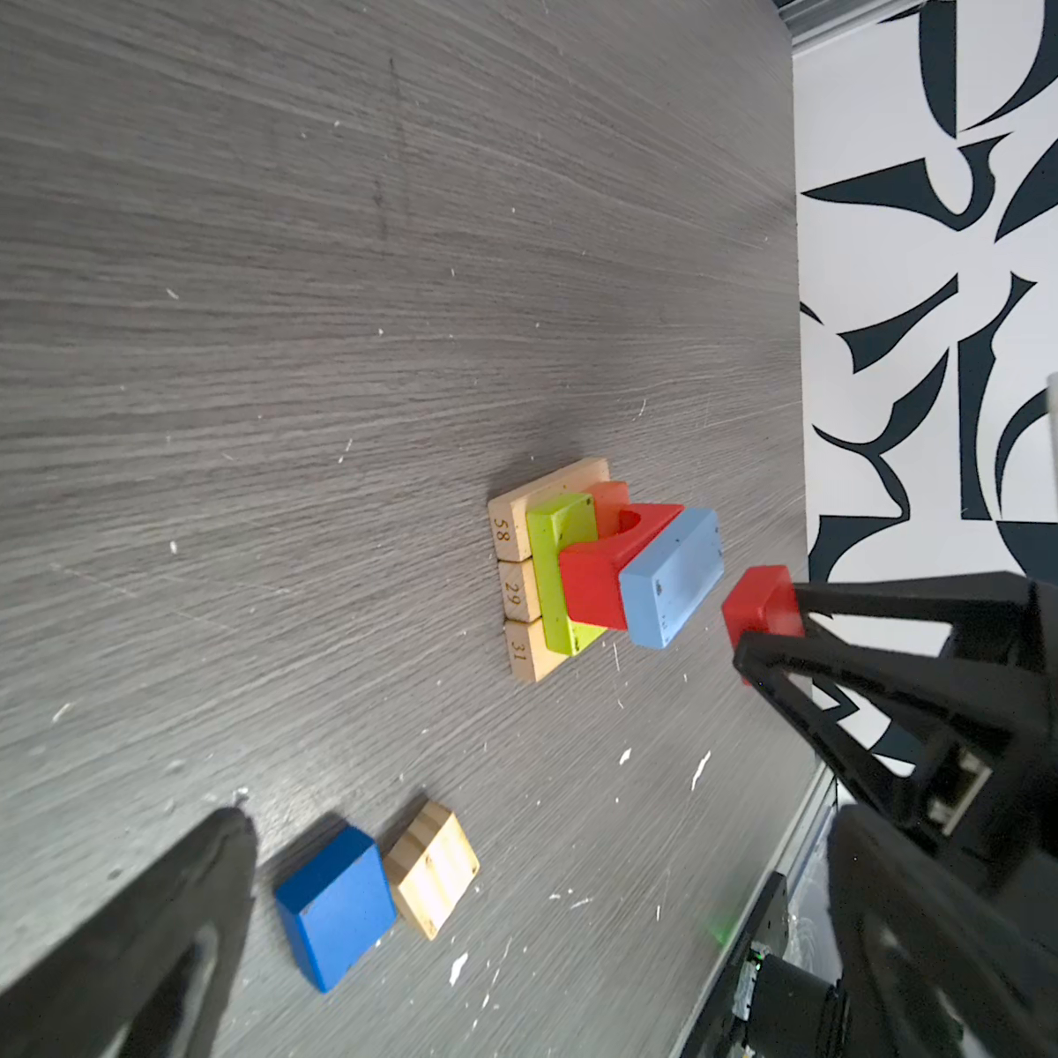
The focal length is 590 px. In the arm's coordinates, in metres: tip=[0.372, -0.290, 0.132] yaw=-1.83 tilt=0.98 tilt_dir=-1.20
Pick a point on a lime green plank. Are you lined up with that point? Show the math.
Lime green plank: pixel (562, 523)
Where the gripper would land if it went straight down: (215, 711)
Offset right in the image ~ 0.124 m
Offset up in the image ~ 0.051 m
Image right, in the arm's axes = (cos(yaw), sin(yaw)) = (cos(-1.83), sin(-1.83)) = (-0.256, -0.967)
Image up, in the arm's axes = (-sin(yaw), cos(yaw)) = (0.967, -0.256)
Move = offset right * image right + offset up * image up = 0.124 * (-0.256, -0.967) + 0.051 * (0.967, -0.256) = (0.018, -0.133) m
New position = tip + move = (0.372, -0.290) + (0.018, -0.133) = (0.390, -0.423) m
Distance to move = sqrt(0.018**2 + (-0.133)**2) = 0.134 m
Lined up (within 0.02 m)? 0.134 >= 0.02, so no
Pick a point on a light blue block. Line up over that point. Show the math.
Light blue block: pixel (667, 578)
Where the gripper would land if it went straight down: (215, 711)
Offset right in the image ~ 0.123 m
Offset up in the image ~ 0.031 m
Image right, in the arm's axes = (cos(yaw), sin(yaw)) = (cos(-1.83), sin(-1.83)) = (-0.256, -0.967)
Image up, in the arm's axes = (-sin(yaw), cos(yaw)) = (0.967, -0.256)
Move = offset right * image right + offset up * image up = 0.123 * (-0.256, -0.967) + 0.031 * (0.967, -0.256) = (-0.002, -0.127) m
New position = tip + move = (0.372, -0.290) + (-0.002, -0.127) = (0.370, -0.417) m
Distance to move = sqrt((-0.002)**2 + (-0.127)**2) = 0.127 m
Lined up before moving (within 0.02 m)? 0.127 >= 0.02, so no
